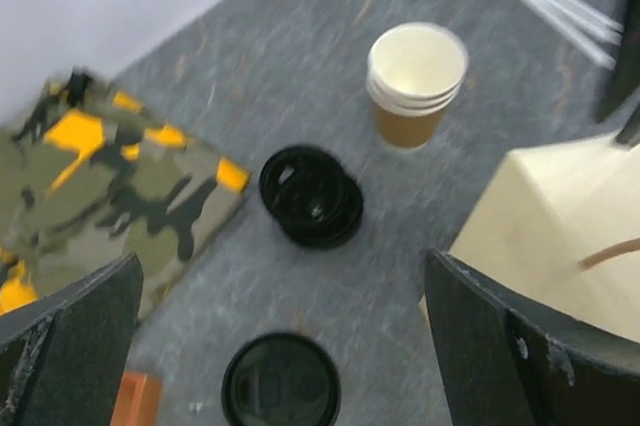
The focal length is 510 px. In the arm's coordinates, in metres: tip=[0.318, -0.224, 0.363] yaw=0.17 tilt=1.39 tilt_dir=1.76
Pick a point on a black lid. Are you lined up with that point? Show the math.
Black lid: pixel (281, 386)
Going straight down, the gripper lands at: (321, 395)
Error right in the picture ≈ -0.028 m
Error up in the picture ≈ 0.007 m
Picture right, in the arm's axes = (cos(yaw), sin(yaw)) = (cos(0.17), sin(0.17)) = (0.986, 0.169)
Picture up, in the arm's axes = (-sin(yaw), cos(yaw)) = (-0.169, 0.986)
Move = error right × picture right + error up × picture up = -0.028 × (0.986, 0.169) + 0.007 × (-0.169, 0.986) = (-0.029, 0.002) m
New position = tip + move = (0.318, -0.224) + (-0.029, 0.002) = (0.289, -0.222) m
Length of the move = √((-0.029)² + 0.002²) = 0.029 m
Lined up (within 0.02 m)? 0.029 ≥ 0.02, so no
